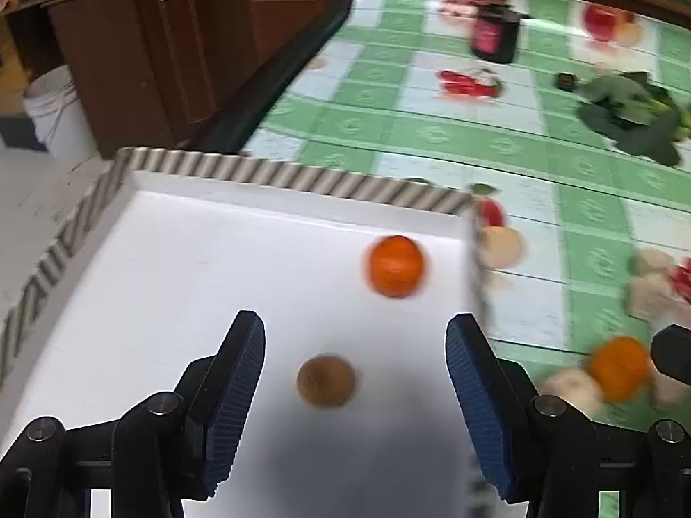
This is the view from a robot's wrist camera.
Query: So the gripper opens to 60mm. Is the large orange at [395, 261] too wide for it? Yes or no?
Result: No
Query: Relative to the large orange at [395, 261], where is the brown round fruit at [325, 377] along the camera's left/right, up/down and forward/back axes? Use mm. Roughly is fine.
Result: Left by 33mm, then down by 49mm, then back by 32mm
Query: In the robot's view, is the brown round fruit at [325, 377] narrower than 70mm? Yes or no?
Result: Yes
